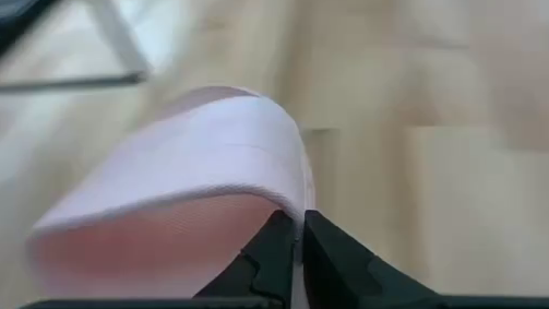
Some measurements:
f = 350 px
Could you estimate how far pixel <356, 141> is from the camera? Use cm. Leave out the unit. 20.7
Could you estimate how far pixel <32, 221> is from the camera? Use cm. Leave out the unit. 21.3
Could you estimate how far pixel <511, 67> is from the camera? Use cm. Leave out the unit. 22.3
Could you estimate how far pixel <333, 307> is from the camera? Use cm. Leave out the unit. 6.9
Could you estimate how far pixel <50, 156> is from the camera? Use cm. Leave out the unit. 25.0
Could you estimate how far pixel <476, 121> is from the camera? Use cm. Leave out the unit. 20.1
